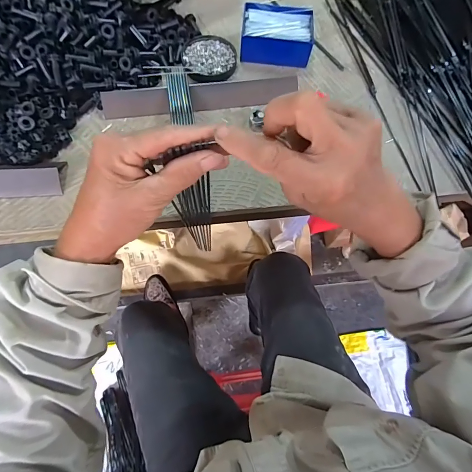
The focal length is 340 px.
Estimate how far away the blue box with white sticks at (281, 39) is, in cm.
54.2
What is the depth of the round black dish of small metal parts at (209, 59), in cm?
53.4
